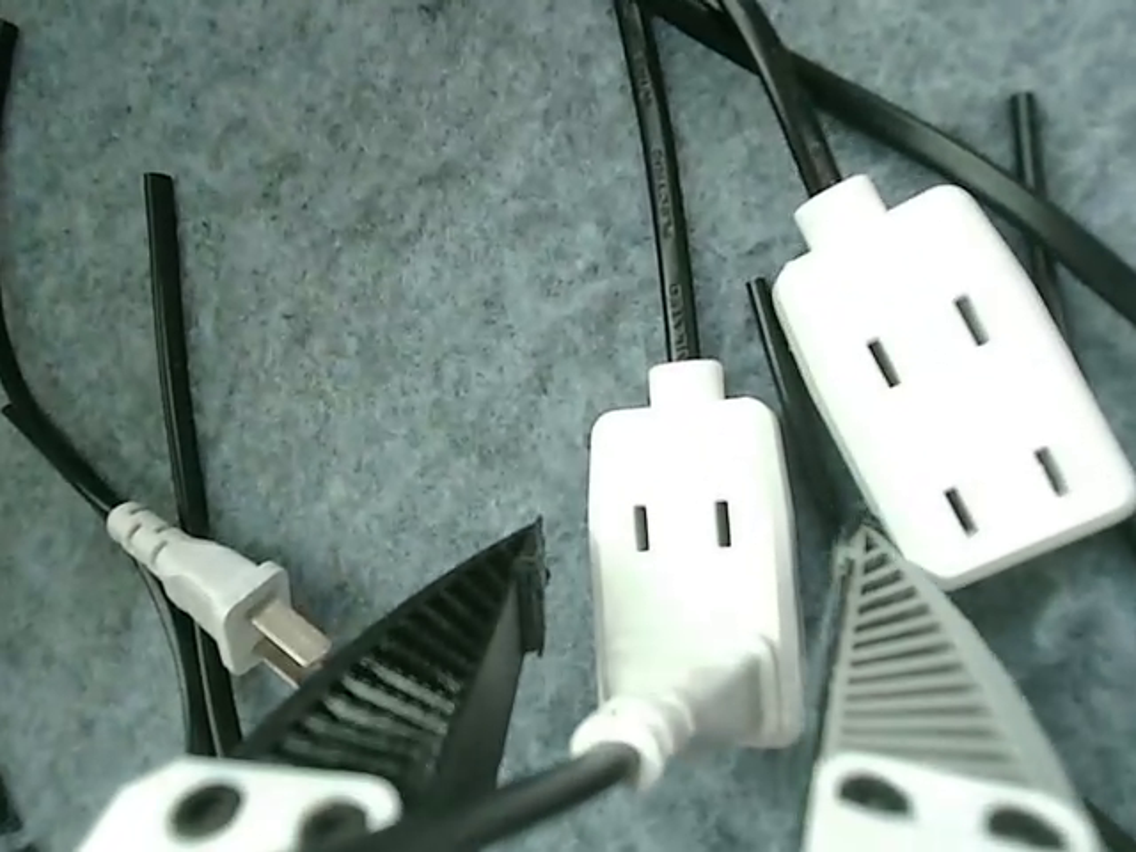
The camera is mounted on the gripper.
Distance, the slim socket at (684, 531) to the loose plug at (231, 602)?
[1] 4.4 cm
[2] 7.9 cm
2
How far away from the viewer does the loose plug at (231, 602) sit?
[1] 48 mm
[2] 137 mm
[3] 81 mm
2
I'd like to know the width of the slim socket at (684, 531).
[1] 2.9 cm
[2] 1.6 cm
1
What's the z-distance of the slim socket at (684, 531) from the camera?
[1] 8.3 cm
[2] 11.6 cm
2
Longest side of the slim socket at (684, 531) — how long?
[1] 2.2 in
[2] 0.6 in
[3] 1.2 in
1
